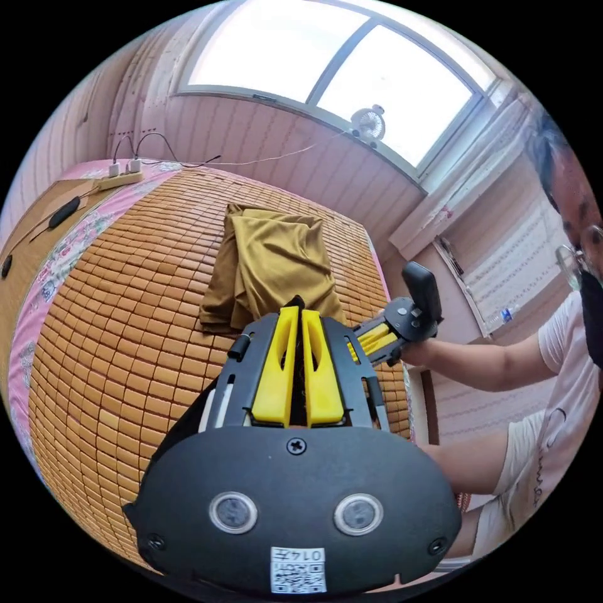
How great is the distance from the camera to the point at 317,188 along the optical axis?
1.115m

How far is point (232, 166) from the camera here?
3.131 ft

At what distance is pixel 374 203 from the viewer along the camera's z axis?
3.852ft

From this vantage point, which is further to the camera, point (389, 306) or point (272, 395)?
point (389, 306)

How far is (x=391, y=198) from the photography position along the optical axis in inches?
43.90

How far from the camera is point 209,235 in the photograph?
1.178ft

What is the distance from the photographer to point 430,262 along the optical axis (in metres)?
1.130

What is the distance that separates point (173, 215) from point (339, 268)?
0.480 meters

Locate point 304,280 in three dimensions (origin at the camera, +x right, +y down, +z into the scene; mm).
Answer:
(2, -50, 317)

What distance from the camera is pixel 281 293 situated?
28.8 centimetres

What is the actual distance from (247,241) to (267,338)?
26.0cm

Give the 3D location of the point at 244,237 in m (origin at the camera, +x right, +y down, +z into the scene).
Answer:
(-0.108, -0.126, 0.294)

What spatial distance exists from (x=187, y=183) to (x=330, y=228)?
54.1 cm

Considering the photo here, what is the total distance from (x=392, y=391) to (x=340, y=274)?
0.327 metres

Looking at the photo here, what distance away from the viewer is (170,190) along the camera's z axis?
0.390 metres

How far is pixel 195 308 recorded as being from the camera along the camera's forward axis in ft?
0.886

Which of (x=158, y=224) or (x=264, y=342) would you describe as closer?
(x=264, y=342)

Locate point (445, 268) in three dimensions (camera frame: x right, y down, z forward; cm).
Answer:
(99.9, -28.0, 99.9)

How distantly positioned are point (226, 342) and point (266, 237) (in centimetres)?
20.3

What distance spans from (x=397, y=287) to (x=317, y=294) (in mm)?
1403

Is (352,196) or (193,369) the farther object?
(352,196)

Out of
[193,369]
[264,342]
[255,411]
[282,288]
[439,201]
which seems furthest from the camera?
[439,201]

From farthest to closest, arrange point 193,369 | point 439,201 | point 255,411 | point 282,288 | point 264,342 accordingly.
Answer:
point 439,201 → point 282,288 → point 193,369 → point 264,342 → point 255,411
